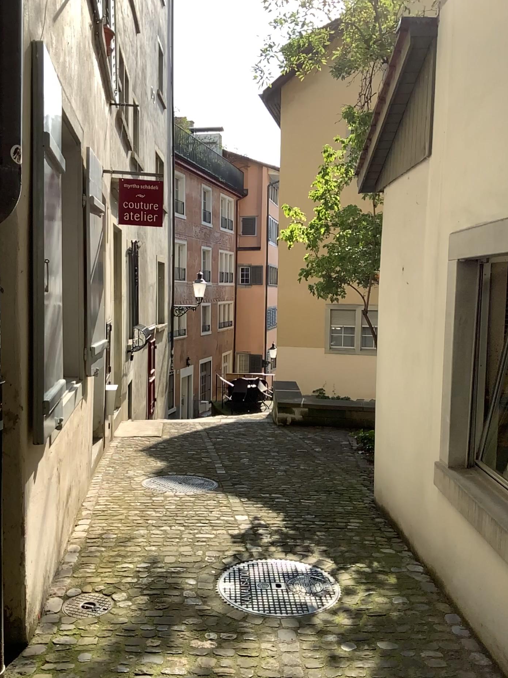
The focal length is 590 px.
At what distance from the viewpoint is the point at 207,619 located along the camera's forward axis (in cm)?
294

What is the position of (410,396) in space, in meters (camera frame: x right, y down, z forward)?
(1.06, 0.39, 3.98)

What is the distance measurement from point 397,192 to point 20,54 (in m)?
3.03

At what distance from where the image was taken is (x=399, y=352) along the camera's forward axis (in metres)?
4.32

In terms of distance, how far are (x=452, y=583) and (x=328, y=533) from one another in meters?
1.22

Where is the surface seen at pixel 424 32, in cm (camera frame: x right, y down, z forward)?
(109, -195, 374)

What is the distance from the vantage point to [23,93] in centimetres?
228

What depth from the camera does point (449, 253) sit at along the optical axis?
3.20 m

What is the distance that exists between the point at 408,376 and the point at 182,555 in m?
1.91

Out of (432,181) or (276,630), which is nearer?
(276,630)

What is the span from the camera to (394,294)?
4.57 meters

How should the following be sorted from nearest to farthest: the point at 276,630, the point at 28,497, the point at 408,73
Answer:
the point at 28,497
the point at 276,630
the point at 408,73

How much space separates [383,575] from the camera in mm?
3507

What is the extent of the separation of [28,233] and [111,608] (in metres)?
1.91

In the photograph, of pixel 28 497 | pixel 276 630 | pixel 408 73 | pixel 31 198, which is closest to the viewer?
pixel 31 198

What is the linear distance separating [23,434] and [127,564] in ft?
4.64

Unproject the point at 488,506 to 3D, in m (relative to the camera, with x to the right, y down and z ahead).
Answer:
(1.07, 0.76, 2.69)

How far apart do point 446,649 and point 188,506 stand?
2.45 metres

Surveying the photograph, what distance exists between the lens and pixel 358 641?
9.11 ft

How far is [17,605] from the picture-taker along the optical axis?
8.28 feet

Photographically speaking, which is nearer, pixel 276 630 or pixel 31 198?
pixel 31 198

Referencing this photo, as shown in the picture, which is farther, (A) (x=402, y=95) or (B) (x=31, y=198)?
(A) (x=402, y=95)

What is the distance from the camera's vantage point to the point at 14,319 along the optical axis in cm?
247
